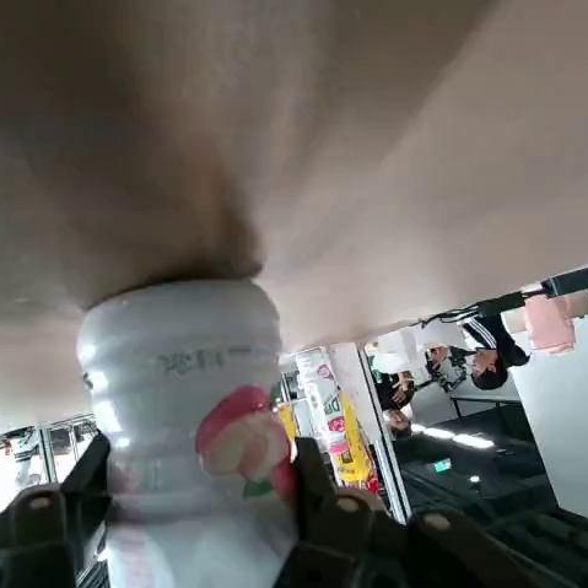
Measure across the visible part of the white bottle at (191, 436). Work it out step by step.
Real span ≈ 4.4 cm
Edge pixels: (111, 445), (282, 428)
Apparent span = √((282 - 111)² + (445 - 428)²) = 172 px
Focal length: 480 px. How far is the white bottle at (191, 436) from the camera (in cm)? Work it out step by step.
Distance = focal length × real span / apparent span = 480 × 4.4 / 172 = 12.3 cm
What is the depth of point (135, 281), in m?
0.122
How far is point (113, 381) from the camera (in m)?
0.117
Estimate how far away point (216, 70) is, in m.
0.051
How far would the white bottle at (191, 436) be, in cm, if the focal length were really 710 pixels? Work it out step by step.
Distance = focal length × real span / apparent span = 710 × 4.4 / 172 = 18.2 cm
